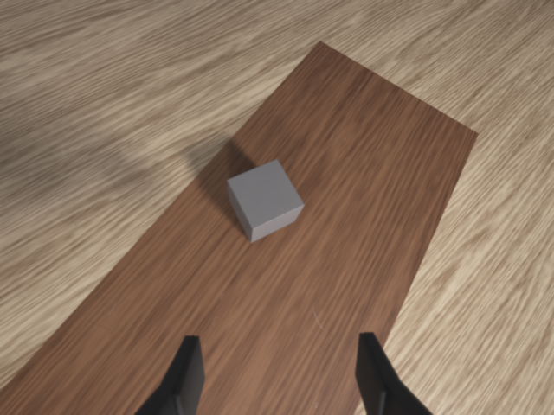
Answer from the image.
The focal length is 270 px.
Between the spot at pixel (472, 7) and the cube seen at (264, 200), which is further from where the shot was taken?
The spot at pixel (472, 7)
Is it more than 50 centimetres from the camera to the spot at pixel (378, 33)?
No
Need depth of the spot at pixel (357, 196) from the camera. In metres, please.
0.264 metres
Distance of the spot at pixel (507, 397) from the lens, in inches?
8.6 inches
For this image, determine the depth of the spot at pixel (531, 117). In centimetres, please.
32.9 centimetres
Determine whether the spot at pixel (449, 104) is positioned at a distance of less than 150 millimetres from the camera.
No
